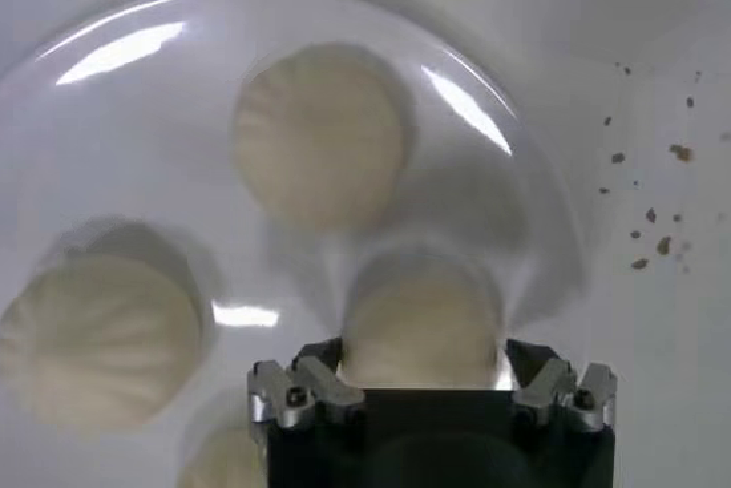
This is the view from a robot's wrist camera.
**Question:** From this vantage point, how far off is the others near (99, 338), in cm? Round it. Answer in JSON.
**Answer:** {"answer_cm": 21}

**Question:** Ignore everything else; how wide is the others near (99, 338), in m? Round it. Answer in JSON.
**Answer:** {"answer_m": 0.09}

